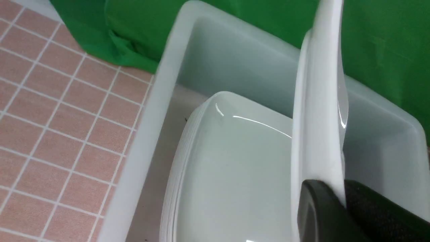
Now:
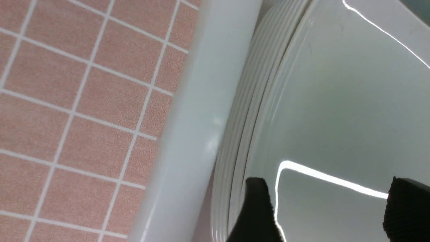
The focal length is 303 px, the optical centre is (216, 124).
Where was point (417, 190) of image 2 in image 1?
on the gripper
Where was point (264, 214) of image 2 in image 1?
on the gripper
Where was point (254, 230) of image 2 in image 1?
on the gripper
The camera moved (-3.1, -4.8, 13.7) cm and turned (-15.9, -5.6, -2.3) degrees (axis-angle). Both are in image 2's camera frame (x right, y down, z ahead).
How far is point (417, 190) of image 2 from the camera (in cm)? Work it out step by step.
Same point in image 1: it moves with the camera, so can't triangulate
Depth: about 10.6 cm
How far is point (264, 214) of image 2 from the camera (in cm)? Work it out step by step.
Same point in image 1: it moves with the camera, so can't triangulate
Depth: about 9.0 cm
